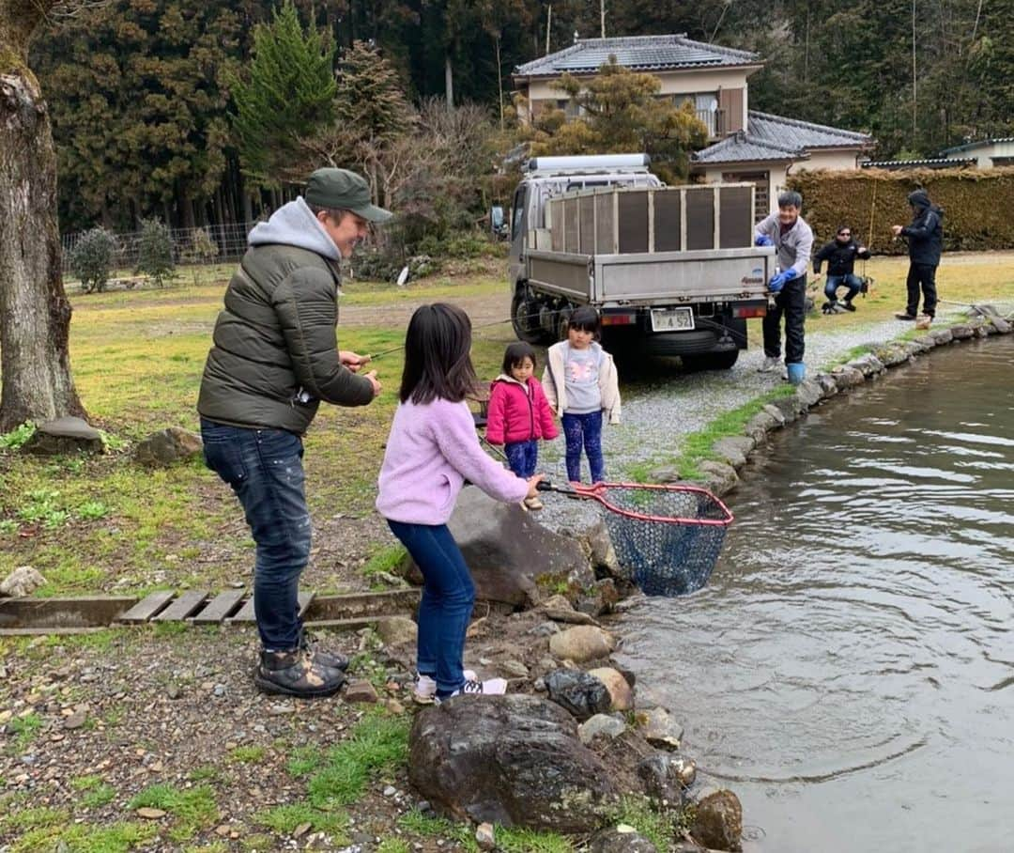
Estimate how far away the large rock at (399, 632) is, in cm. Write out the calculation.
Opposite edges: (376, 630), (417, 630)
Physical size ≈ 17.6 cm
Size in the image = 417 - 376 = 41 px
Focal length ≈ 930 px
Depth = focal length * physical size / size in the image = 930 * 17.6 / 41 = 399.2 cm
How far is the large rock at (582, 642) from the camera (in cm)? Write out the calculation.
Opposite edges: (548, 644), (615, 644)
Physical size ≈ 29.7 cm
Size in the image = 615 - 548 = 67 px
Depth = focal length * physical size / size in the image = 930 * 29.7 / 67 = 412.3 cm
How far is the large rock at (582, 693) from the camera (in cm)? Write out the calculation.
Opposite edges: (551, 671), (608, 712)
Physical size ≈ 26.7 cm
Size in the image = sqrt((608 - 551)^2 + (712 - 671)^2) = 70 px
Depth = focal length * physical size / size in the image = 930 * 26.7 / 70 = 354.7 cm
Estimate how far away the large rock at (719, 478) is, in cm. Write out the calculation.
Opposite edges: (705, 460), (725, 496)
Physical size ≈ 28.6 cm
Size in the image = sqrt((725 - 705)^2 + (496 - 460)^2) = 41 px
Depth = focal length * physical size / size in the image = 930 * 28.6 / 41 = 648.7 cm
